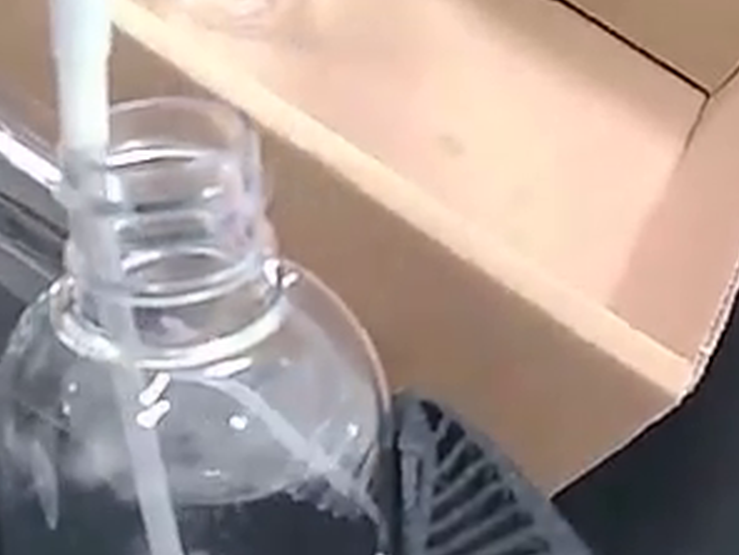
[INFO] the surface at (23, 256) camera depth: 7.4 inches
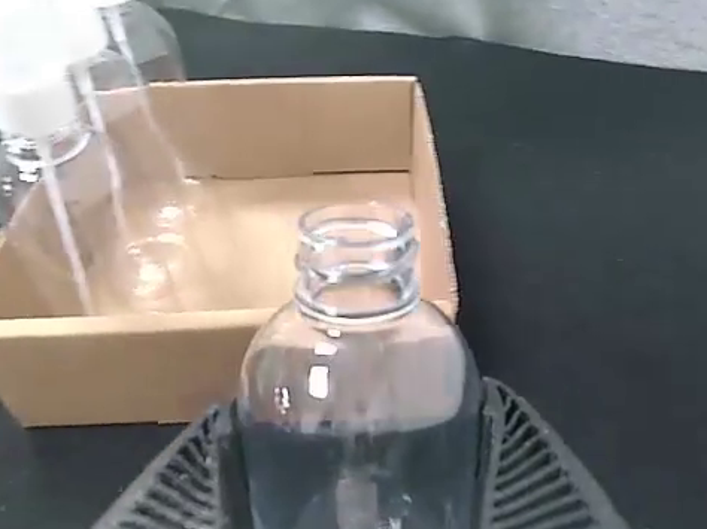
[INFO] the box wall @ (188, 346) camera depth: 8.6 inches
